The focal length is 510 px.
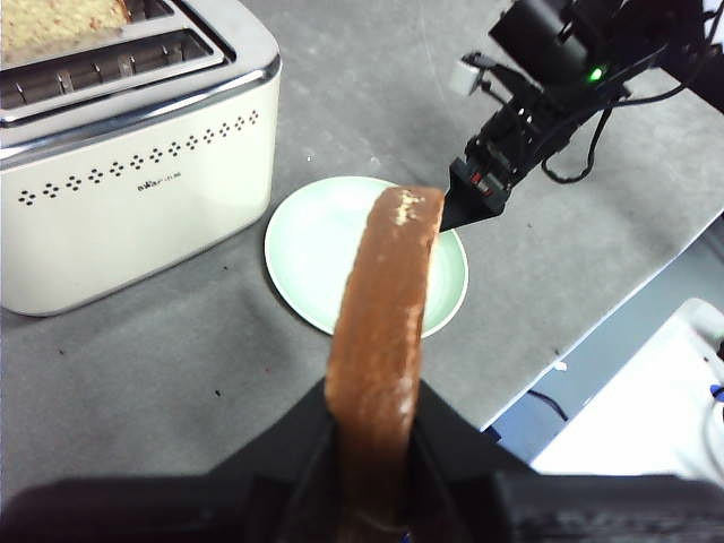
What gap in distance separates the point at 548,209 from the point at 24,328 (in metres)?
0.552

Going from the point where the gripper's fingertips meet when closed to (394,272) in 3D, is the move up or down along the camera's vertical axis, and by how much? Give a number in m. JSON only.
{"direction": "up", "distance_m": 0.027}

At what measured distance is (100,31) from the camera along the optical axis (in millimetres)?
360

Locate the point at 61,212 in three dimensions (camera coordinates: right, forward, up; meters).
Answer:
(-0.197, 0.329, 0.038)

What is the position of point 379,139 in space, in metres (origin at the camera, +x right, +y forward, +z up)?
(0.011, 0.634, 0.164)

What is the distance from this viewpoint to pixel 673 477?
5.8cm

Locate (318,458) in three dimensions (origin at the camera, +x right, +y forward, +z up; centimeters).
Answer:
(-0.9, 8.6, -3.1)

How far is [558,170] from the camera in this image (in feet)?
2.220

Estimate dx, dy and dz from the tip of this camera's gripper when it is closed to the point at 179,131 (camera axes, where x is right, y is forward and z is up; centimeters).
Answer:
(-12.7, 21.1, 12.1)

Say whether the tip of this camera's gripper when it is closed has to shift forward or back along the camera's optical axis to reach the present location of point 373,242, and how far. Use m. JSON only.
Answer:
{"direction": "back", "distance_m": 0.026}

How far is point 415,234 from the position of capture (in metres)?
0.107

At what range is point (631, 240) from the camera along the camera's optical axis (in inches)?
24.70

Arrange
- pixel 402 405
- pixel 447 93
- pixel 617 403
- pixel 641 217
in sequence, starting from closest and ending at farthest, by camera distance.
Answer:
pixel 402 405 → pixel 617 403 → pixel 641 217 → pixel 447 93

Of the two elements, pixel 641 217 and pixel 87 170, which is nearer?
pixel 87 170

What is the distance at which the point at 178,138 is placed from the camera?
347 millimetres

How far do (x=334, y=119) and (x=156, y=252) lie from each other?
306mm

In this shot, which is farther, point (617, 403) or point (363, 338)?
point (617, 403)

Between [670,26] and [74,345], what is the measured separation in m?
0.515

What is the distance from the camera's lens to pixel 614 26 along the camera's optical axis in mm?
381

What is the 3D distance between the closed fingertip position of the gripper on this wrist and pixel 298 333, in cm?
33.7

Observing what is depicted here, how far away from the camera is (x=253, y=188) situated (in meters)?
0.453

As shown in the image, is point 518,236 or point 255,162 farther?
point 518,236

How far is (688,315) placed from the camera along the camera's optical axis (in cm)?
58.5

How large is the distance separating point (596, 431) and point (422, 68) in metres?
0.534

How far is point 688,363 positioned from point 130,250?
1.806 ft

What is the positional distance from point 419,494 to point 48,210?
319 millimetres

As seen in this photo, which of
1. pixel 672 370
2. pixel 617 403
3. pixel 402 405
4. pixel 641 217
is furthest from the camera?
pixel 641 217
